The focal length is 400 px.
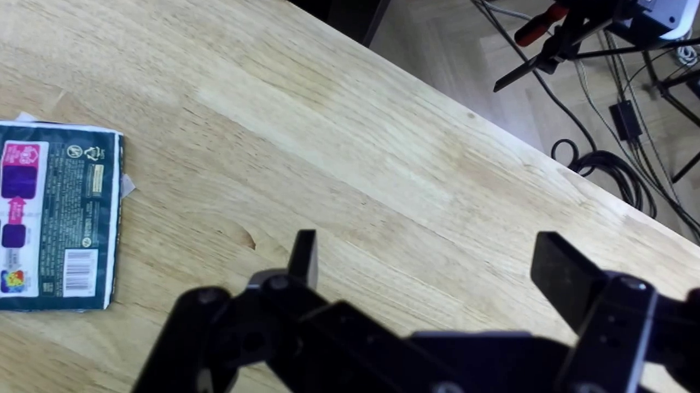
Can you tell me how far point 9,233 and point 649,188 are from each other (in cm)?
156.8

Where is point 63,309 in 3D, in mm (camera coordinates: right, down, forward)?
(-245, 95, 341)

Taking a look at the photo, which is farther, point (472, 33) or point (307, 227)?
point (472, 33)

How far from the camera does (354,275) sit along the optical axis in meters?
0.41

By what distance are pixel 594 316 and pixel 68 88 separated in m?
0.45

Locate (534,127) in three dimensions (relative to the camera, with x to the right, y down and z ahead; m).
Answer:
(0.566, -0.219, 1.243)

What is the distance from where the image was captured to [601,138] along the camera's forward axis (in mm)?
1275

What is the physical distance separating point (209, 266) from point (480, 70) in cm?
109.0

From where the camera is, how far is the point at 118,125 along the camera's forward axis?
0.38m

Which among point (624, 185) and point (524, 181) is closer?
point (524, 181)

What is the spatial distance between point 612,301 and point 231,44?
39.9 centimetres

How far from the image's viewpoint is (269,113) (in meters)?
0.41

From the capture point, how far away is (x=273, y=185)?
402 mm

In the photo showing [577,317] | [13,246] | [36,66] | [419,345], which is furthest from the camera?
[36,66]

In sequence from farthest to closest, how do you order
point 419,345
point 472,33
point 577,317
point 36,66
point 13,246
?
point 472,33
point 36,66
point 13,246
point 577,317
point 419,345

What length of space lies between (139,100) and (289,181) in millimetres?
162

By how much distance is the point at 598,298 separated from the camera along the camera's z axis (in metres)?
0.10

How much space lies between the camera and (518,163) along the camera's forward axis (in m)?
0.45

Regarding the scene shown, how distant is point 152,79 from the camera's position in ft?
1.28

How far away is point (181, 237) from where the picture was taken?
0.38 metres

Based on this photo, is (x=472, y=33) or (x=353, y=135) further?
(x=472, y=33)

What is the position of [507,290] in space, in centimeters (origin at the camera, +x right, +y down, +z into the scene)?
(16.9, 10.0, 43.6)

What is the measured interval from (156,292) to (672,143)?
1.57 meters
